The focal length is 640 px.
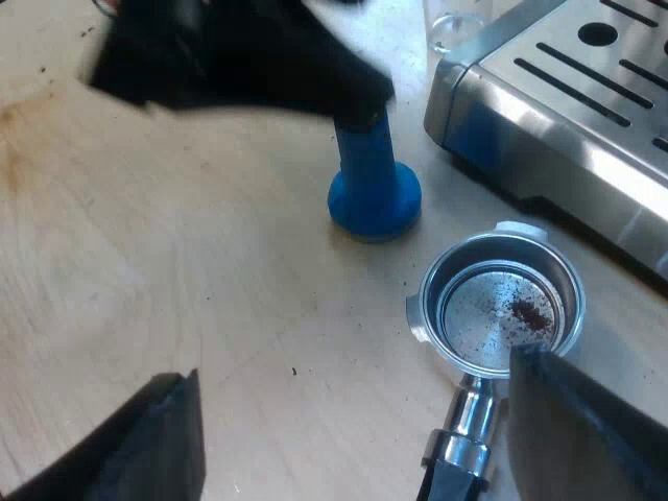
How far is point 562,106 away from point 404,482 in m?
0.180

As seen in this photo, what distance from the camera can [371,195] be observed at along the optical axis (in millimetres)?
312

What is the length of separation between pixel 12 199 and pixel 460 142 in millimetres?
272

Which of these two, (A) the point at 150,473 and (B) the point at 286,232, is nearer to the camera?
(A) the point at 150,473

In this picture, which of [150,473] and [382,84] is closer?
[150,473]

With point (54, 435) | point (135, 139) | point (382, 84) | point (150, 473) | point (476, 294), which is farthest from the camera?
point (135, 139)

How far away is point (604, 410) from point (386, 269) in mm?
238

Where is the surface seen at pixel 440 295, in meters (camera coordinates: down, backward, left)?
(0.013, -0.248, -0.038)

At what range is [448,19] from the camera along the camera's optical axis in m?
0.384

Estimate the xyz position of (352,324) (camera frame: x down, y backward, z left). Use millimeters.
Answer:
(30, -310, -4)

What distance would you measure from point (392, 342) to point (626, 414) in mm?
217

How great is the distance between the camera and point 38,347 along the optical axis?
0.330 meters

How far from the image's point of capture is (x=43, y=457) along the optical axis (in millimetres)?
296

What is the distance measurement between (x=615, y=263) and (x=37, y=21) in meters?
0.458

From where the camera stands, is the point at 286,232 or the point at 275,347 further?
the point at 286,232

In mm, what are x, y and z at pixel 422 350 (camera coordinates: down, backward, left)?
(41, -297, -37)

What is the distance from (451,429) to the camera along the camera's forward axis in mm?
241

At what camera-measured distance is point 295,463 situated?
0.908 ft

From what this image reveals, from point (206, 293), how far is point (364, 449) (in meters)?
0.118

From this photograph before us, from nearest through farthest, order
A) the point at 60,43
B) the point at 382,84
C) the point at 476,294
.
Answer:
the point at 382,84, the point at 476,294, the point at 60,43

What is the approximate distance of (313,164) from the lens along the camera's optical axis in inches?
14.67

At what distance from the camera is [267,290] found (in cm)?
32.8

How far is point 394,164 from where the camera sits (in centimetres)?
31.4
